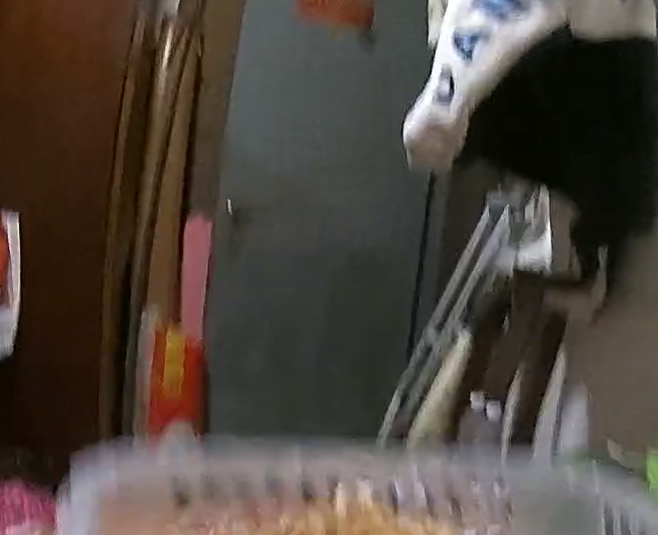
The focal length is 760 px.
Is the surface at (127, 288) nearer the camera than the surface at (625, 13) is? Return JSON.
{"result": false}
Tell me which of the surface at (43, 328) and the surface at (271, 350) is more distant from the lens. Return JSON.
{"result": "surface at (271, 350)"}
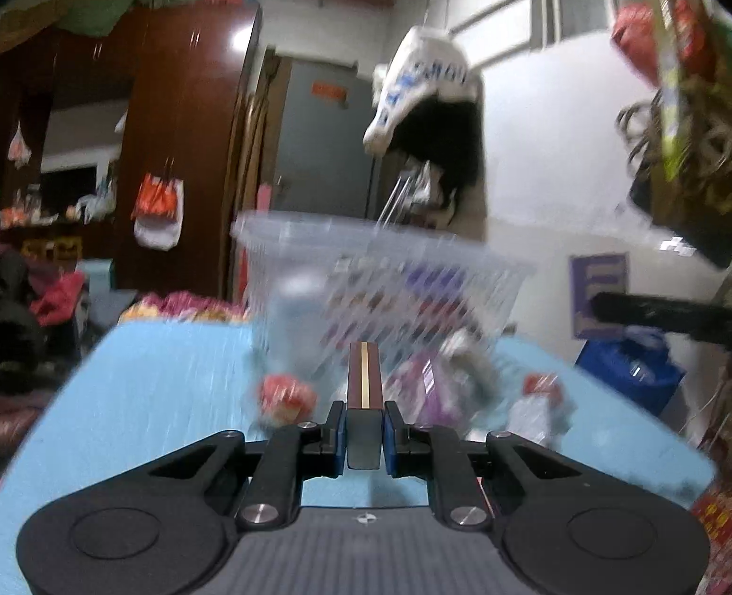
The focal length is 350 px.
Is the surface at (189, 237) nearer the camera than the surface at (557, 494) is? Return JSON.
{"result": false}
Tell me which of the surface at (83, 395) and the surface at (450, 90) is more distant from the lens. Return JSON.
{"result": "surface at (450, 90)"}
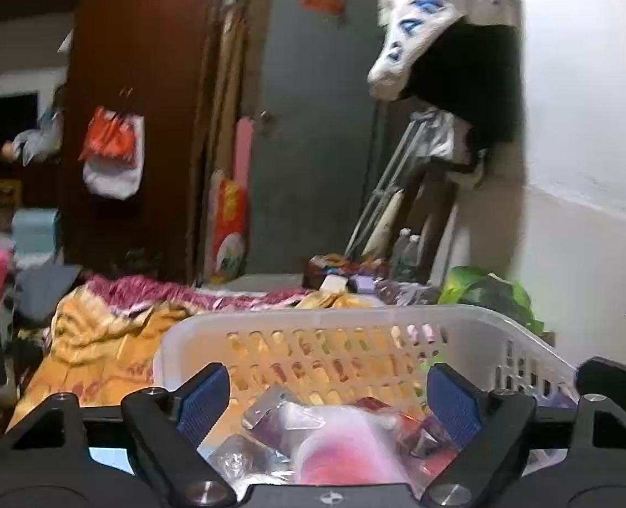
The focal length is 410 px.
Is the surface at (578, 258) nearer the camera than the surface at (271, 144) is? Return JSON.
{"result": true}
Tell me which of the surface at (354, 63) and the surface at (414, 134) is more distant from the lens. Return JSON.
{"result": "surface at (354, 63)"}
